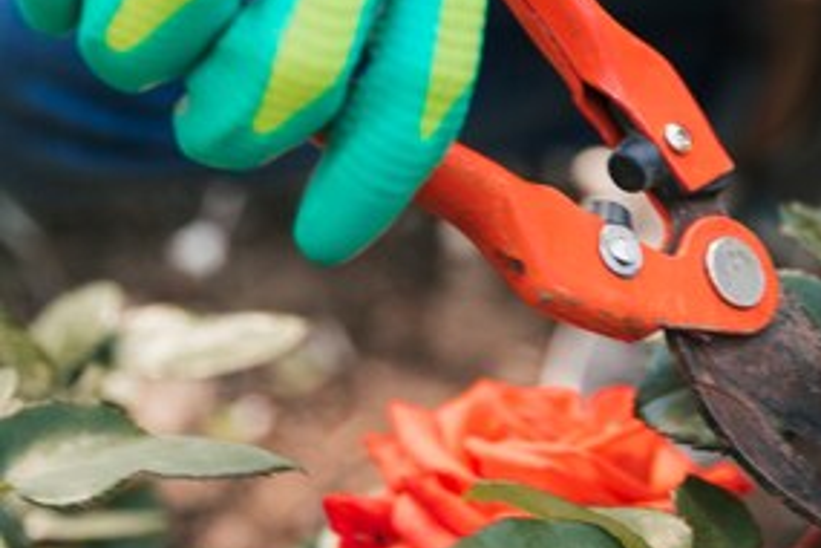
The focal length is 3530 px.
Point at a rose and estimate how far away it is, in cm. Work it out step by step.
Position in the image: (499, 454)
Endpoints: (326, 514), (727, 462)
Size in pixels = sqrt((727 - 326)^2 + (514 - 462)^2) = 404 px
Actual size: about 8.9 cm
Depth = focal length * actual size / size in pixels = 3530 * 8.9 / 404 = 77.8 cm
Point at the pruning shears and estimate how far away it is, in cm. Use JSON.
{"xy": [672, 275], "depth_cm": 74.7}
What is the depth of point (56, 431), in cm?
71.1
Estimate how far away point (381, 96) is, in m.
0.709
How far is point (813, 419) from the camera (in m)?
0.758
